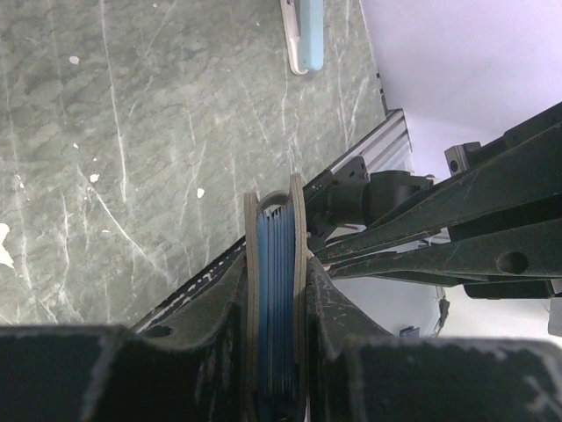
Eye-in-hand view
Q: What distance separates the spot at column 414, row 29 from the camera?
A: Approximately 646 millimeters.
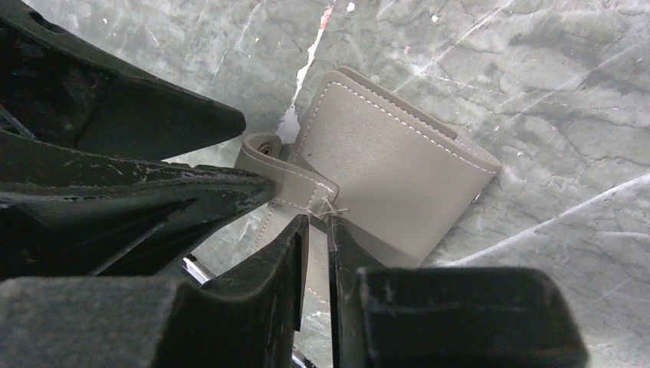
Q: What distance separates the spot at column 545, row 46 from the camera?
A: Approximately 114 millimeters.
